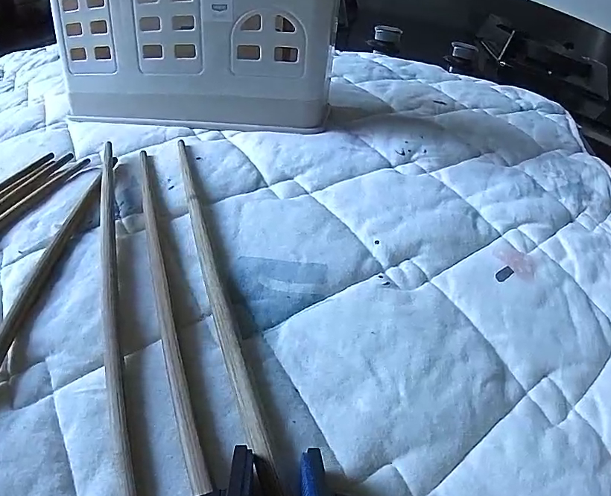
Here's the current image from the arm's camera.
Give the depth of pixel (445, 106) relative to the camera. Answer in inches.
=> 14.5 in
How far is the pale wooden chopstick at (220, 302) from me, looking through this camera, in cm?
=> 16.7 cm
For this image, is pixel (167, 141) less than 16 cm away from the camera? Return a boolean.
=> false
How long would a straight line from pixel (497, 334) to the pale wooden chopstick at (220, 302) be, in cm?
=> 10.9 cm
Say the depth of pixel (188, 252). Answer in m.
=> 0.192 m
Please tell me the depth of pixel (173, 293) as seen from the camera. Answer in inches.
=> 6.8 in
